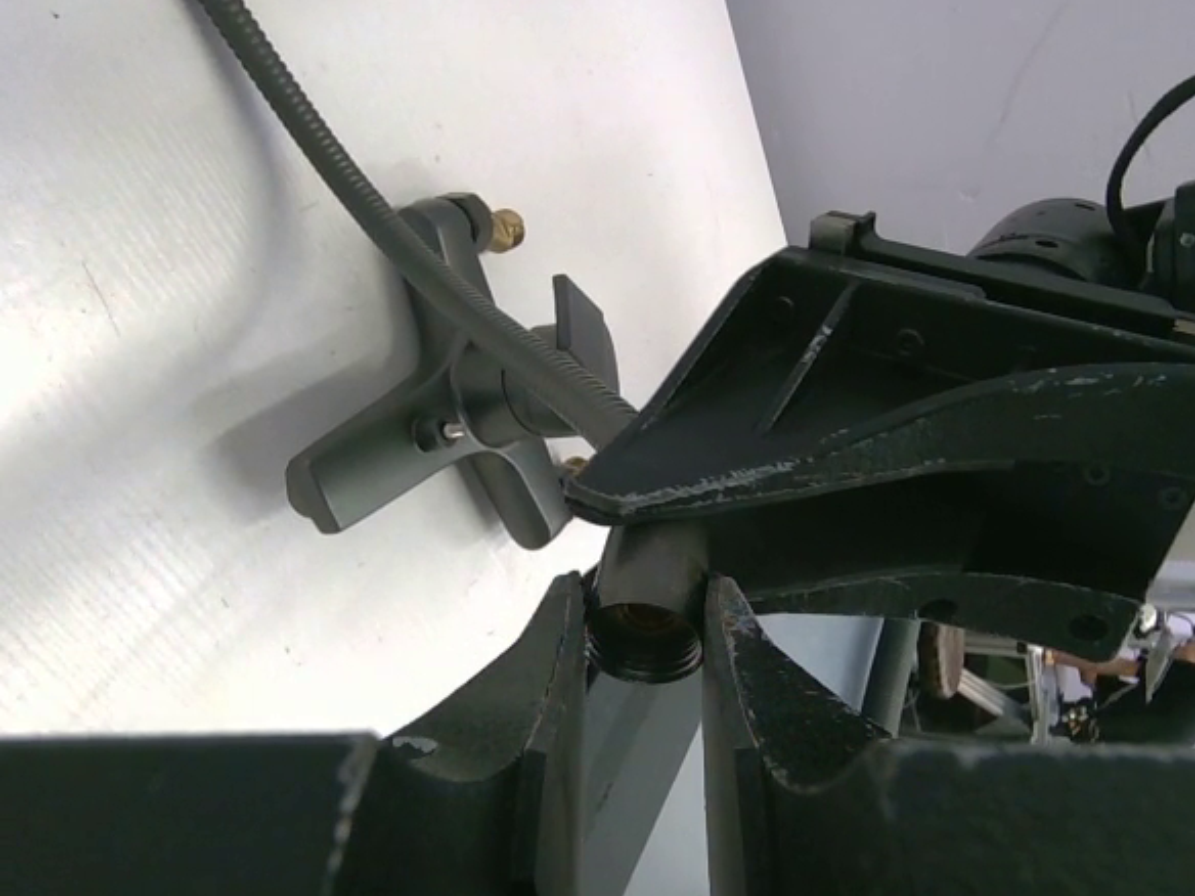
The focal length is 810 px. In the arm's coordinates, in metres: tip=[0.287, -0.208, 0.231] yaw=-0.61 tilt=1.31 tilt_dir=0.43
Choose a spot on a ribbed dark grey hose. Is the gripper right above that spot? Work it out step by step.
Ribbed dark grey hose: at (557, 379)
Spot straight below the gripper: (61, 586)
Error right in the image: about 0.024 m
Error up in the image: about 0.050 m
Image right, in the arm's axes = (cos(yaw), sin(yaw)) = (cos(-0.61), sin(-0.61)) = (0.820, -0.573)
Image up, in the arm's axes = (-sin(yaw), cos(yaw)) = (0.573, 0.820)
Move = error right * image right + error up * image up = 0.024 * (0.820, -0.573) + 0.050 * (0.573, 0.820) = (0.048, 0.027) m
Target = tip + move = (0.287, -0.208) + (0.048, 0.027) = (0.335, -0.181) m
Length of the move = sqrt(0.048^2 + 0.027^2) = 0.055 m
Lined up (within 0.02 m)? 0.055 >= 0.02, so no
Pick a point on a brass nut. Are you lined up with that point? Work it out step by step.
Brass nut: at (506, 221)
Spot straight below the gripper: (61, 586)
Error right in the image: about 0.170 m
Error up in the image: about 0.180 m
Image right, in the arm's axes = (cos(yaw), sin(yaw)) = (cos(-0.61), sin(-0.61)) = (0.820, -0.573)
Image up, in the arm's axes = (-sin(yaw), cos(yaw)) = (0.573, 0.820)
Move = error right * image right + error up * image up = 0.170 * (0.820, -0.573) + 0.180 * (0.573, 0.820) = (0.243, 0.050) m
Target = tip + move = (0.287, -0.208) + (0.243, 0.050) = (0.530, -0.158) m
Length of the move = sqrt(0.243^2 + 0.050^2) = 0.248 m
Lined up (within 0.02 m)? 0.248 >= 0.02, so no
